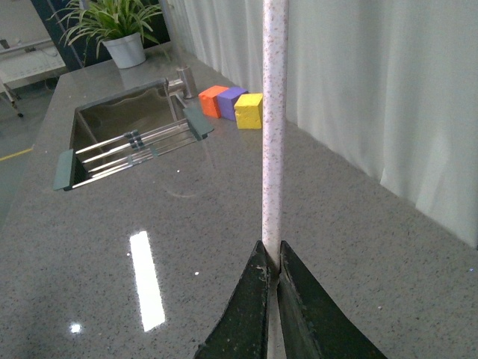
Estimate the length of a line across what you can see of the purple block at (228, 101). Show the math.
Real size ≈ 8.4 cm
Edges: (222, 116), (235, 86)
Apparent size = sqrt((235 - 222)^2 + (116 - 86)^2) = 33 px
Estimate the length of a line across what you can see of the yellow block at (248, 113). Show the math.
Real size ≈ 8.3 cm
Edges: (248, 93), (248, 128)
Apparent size = 128 - 93 = 35 px
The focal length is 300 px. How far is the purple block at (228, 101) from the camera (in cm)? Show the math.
Distance from the camera = focal length * real size / apparent size = 300 * 8.4 / 33 = 76.4 cm
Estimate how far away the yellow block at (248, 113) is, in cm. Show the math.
Distance from the camera = focal length * real size / apparent size = 300 * 8.3 / 35 = 71.1 cm
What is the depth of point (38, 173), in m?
0.768
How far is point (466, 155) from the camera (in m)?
0.329
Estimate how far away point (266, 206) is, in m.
0.090
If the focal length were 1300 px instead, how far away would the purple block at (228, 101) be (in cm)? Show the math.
Distance from the camera = focal length * real size / apparent size = 1300 * 8.4 / 33 = 330.9 cm
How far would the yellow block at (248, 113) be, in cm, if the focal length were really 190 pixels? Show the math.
Distance from the camera = focal length * real size / apparent size = 190 * 8.3 / 35 = 45.1 cm
